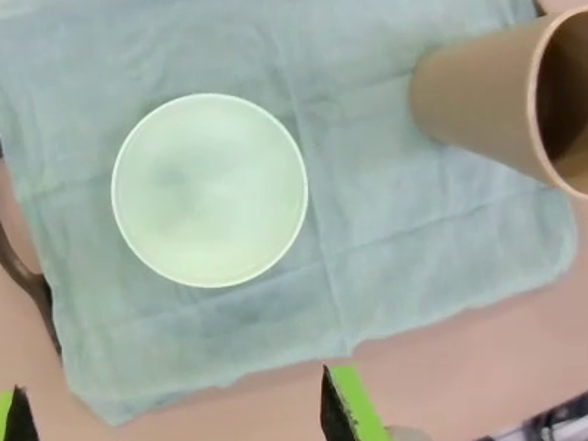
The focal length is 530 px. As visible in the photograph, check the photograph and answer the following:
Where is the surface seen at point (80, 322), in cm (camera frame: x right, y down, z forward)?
(-15.1, 7.4, 35.6)

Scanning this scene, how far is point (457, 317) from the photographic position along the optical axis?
0.41 m

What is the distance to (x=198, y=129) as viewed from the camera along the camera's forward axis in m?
0.33

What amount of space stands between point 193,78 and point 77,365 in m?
0.22

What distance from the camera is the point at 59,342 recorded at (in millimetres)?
348

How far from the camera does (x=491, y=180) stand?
0.38 meters

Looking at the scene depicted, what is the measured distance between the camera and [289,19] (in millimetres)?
333

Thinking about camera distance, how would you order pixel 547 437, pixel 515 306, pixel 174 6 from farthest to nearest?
pixel 547 437 → pixel 515 306 → pixel 174 6

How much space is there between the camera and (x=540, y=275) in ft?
1.26

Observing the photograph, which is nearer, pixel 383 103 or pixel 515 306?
pixel 383 103

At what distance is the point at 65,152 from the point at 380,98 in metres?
0.22

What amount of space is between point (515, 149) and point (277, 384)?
0.26 meters

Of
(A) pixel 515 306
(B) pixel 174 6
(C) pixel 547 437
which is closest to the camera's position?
(B) pixel 174 6

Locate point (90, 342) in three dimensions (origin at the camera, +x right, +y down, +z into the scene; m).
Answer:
(-0.144, 0.089, 0.358)

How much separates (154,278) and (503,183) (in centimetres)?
26.4

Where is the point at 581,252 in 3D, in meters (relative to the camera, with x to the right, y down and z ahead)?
(0.250, 0.028, 0.419)

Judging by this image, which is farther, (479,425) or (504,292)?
(479,425)

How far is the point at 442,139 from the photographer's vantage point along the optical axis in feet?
1.09

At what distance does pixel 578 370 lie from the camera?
1.478ft

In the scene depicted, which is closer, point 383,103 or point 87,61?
point 87,61

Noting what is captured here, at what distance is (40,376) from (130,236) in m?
0.17

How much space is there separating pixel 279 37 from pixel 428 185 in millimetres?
145

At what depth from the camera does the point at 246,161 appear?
0.34 meters
